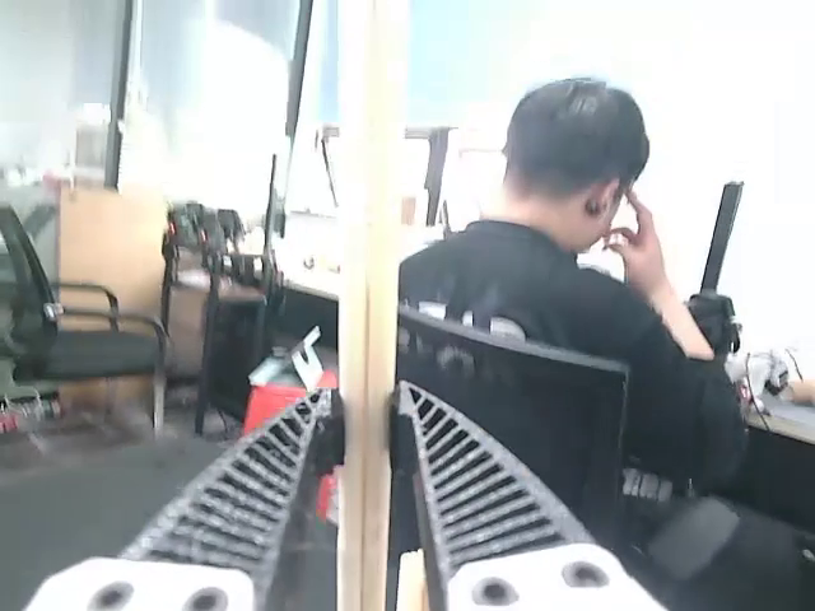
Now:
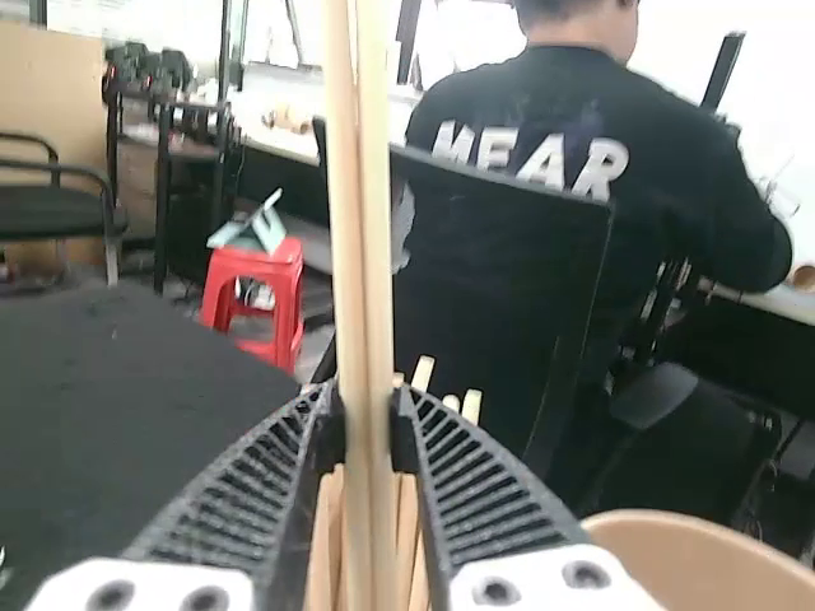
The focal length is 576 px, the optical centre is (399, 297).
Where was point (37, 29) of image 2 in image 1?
[110, 195]
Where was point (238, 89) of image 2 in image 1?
[281, 236]
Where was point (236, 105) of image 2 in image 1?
[279, 251]
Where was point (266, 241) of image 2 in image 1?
[305, 377]
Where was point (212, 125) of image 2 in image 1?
[257, 271]
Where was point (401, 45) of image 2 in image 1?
[429, 192]
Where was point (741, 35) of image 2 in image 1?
[740, 184]
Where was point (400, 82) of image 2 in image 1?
[428, 224]
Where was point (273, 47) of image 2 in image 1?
[312, 199]
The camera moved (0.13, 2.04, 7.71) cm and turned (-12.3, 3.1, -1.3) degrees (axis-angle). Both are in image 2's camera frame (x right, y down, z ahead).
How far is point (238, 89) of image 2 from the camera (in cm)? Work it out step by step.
In image 1: (281, 236)
Lens distortion: small
With the camera's turn undone = (281, 236) rotated by (12.3, -3.1, 1.3) degrees = (244, 101)
Shift in y = 101 - 89 = 12 px
Pixels from centre = 101 - 297 = -196 px
Depth = (focal length * move down - pixels from centre * move ahead) / shift = (576 * 2.04 - (-196) * 7.71) / 12 = (1175.04 - (-1511.16)) / 12 = 2686.2 / 12 = 223.8 cm
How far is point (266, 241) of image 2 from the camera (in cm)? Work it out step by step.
In image 1: (305, 377)
Lens distortion: small
With the camera's turn undone = (305, 377) rotated by (12.3, -3.1, 1.3) degrees = (273, 250)
Shift in y = 250 - 241 = 9 px, too small to triangulate
Depth by eye ≈ 161.4 cm
